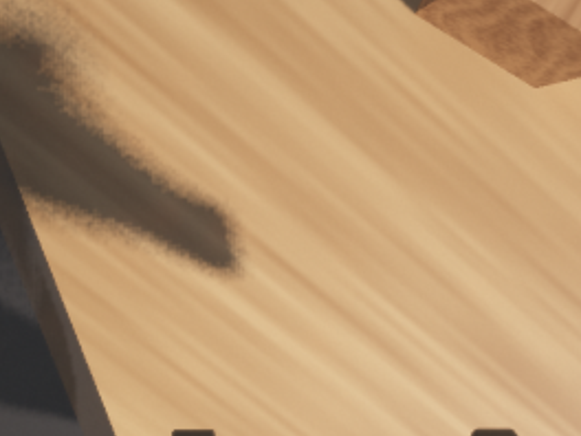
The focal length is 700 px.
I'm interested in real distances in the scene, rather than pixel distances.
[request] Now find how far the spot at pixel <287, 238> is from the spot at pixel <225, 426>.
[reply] 4.1 cm.
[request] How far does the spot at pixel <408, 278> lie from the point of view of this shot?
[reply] 14.9 cm.
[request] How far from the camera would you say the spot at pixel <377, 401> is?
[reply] 14.9 cm.
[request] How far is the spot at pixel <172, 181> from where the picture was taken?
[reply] 13.8 cm.
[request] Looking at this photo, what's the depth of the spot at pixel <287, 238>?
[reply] 14.3 cm.
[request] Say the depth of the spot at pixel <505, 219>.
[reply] 15.2 cm.
